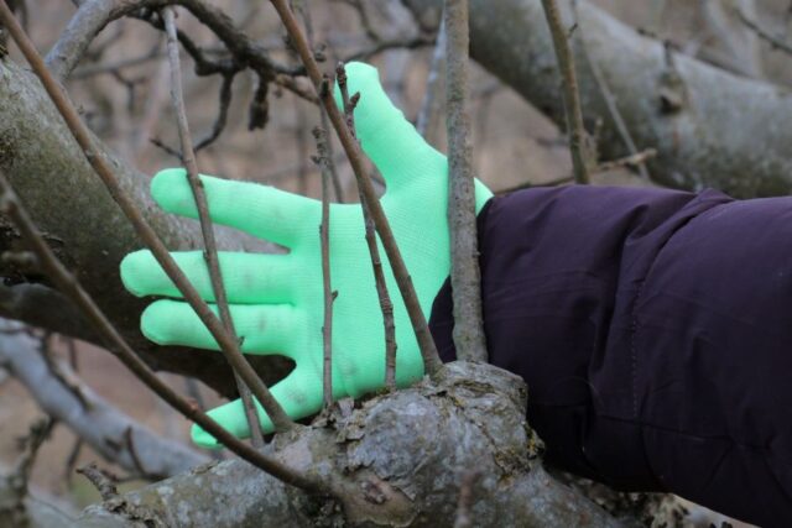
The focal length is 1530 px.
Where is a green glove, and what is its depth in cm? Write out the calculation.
Location: (296, 275)
Edge pixels: (155, 341), (444, 163)
Apparent size = √((444 - 155)² + (341 - 163)²) = 339 px
Physical size ≈ 16.5 cm
Distance from the camera = focal length · physical size / apparent size = 1530 · 16.5 / 339 = 74.5 cm
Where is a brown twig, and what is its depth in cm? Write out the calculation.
Location: (210, 241)
Edge pixels: (162, 11), (259, 445)
Apparent size = √((259 - 162)² + (445 - 11)²) = 445 px
Physical size ≈ 20.5 cm
Distance from the camera = focal length · physical size / apparent size = 1530 · 20.5 / 445 = 70.5 cm
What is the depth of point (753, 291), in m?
0.625
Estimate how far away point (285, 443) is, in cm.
61.5
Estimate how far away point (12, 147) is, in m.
0.688
